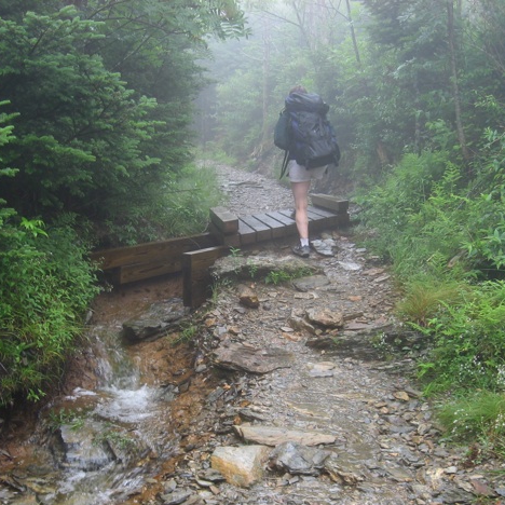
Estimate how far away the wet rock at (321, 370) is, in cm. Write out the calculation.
Opposite edges: (307, 369), (336, 367)
Actual size ≈ 32.8 cm
Size in the image = √((336 - 307)² + (369 - 367)²) = 29 px
Focal length ≈ 590 px
Distance from the camera = focal length × actual size / size in the image = 590 × 32.8 / 29 = 667.3 cm
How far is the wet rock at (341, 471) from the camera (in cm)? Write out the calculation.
Opposite edges: (325, 460), (358, 484)
Actual size ≈ 34.1 cm
Size in the image = √((358 - 325)² + (484 - 460)²) = 41 px
Distance from the camera = focal length × actual size / size in the image = 590 × 34.1 / 41 = 490.7 cm
